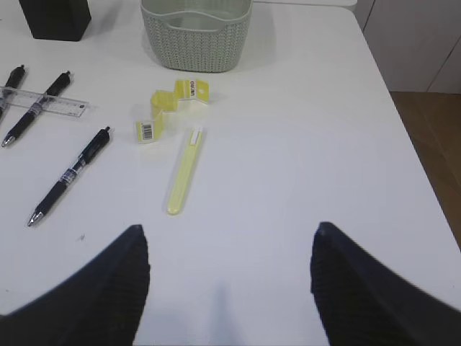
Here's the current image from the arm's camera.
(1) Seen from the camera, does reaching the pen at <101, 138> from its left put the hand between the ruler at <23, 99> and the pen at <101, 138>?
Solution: yes
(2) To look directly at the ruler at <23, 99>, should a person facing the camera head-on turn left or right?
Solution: right
